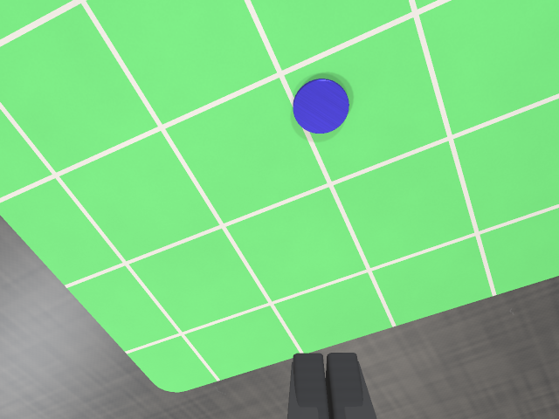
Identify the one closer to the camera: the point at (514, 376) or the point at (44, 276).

The point at (44, 276) is closer to the camera.

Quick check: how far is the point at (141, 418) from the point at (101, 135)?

~18.3 cm

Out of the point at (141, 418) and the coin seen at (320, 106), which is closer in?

I'd say the coin seen at (320, 106).

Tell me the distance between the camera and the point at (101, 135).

The point at (101, 135) sits about 18.8 cm away.

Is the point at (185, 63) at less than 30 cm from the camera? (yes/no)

Yes.

